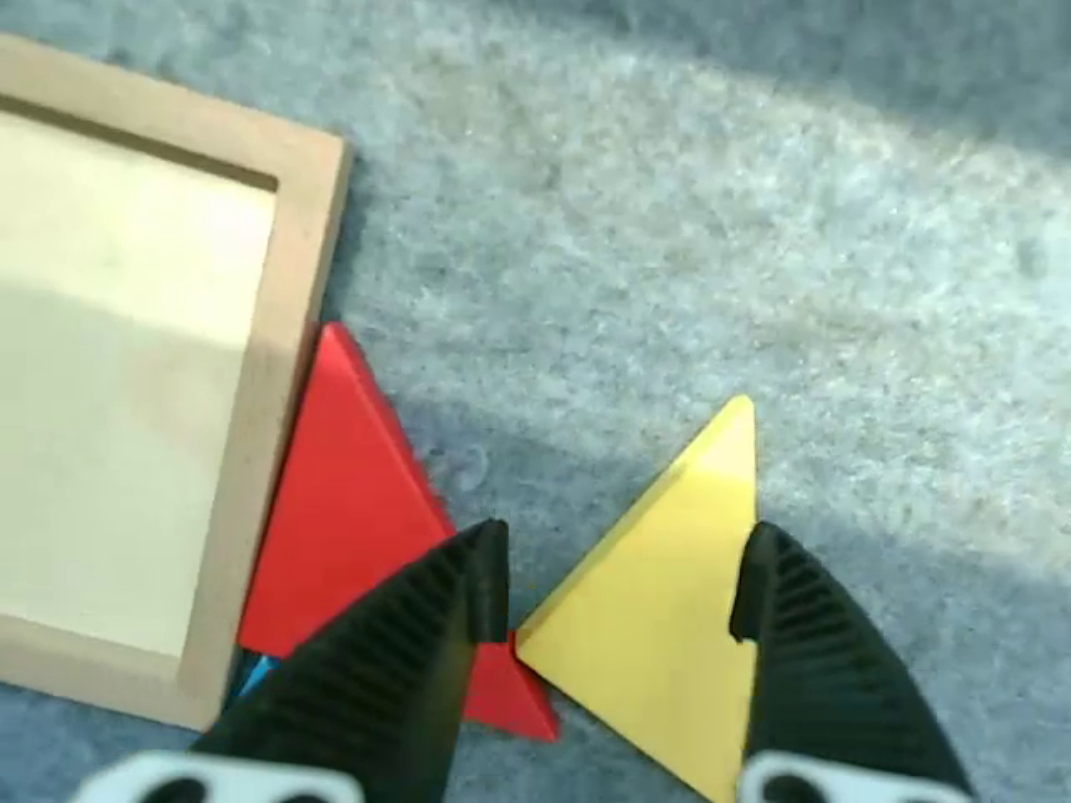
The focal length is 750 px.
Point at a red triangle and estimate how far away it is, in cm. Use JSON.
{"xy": [358, 511], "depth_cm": 14.3}
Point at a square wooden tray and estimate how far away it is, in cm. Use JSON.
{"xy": [169, 213], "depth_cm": 13.5}
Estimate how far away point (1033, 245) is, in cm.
14.2
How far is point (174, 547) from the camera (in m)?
0.148
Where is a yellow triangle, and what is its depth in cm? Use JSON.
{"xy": [630, 636], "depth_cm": 15.3}
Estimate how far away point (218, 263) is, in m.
0.136
